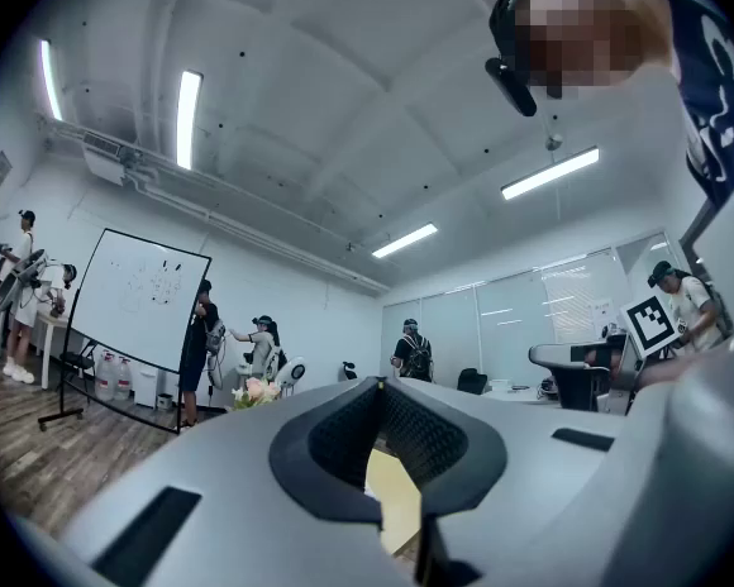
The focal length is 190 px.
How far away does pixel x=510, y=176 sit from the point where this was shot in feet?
7.5
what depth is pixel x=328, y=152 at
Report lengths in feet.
8.0
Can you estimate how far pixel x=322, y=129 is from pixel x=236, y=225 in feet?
6.2
